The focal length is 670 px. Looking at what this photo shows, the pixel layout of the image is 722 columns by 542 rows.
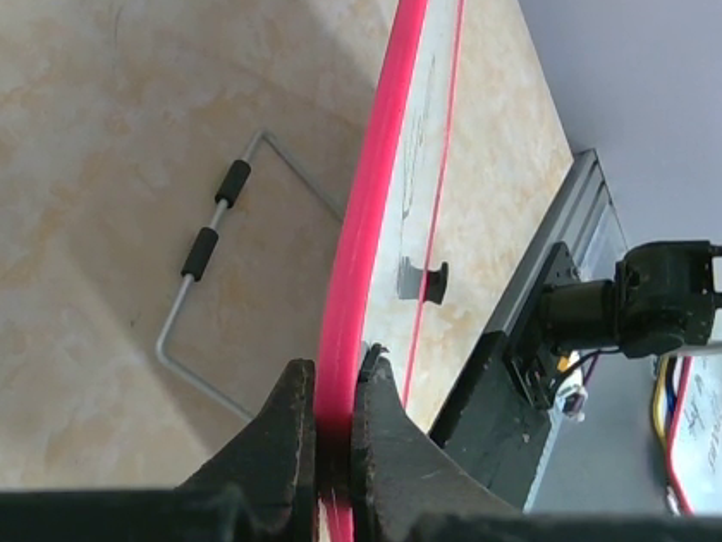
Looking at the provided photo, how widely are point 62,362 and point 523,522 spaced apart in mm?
258

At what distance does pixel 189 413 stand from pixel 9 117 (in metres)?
0.15

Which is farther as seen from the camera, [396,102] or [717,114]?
[717,114]

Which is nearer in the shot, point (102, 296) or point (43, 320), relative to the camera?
point (43, 320)

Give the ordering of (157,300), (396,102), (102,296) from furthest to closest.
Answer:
1. (157,300)
2. (102,296)
3. (396,102)

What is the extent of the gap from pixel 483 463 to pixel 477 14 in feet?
1.36

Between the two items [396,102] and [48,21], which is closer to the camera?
[396,102]

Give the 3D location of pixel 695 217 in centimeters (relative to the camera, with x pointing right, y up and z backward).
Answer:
(41.4, 6.6, -84.8)

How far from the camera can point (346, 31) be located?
462 mm

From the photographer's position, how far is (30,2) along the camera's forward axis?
27.3 cm

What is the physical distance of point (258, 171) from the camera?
36.9cm

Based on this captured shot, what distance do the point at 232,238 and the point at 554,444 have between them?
16.28 inches

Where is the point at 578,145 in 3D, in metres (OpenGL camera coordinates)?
(0.271, 0.156, -0.854)

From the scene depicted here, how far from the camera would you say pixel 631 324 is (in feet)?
1.84

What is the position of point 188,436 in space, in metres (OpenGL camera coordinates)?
(-0.079, -0.076, -0.303)

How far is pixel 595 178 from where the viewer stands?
2.789 feet

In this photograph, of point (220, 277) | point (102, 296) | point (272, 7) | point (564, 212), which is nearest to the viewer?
point (102, 296)

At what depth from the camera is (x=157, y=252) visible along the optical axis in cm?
30.6

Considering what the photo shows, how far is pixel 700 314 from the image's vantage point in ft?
1.75

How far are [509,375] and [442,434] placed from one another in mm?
119

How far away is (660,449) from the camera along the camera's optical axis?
900mm

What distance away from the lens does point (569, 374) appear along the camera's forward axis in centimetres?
64.3

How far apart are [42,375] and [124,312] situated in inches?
1.81
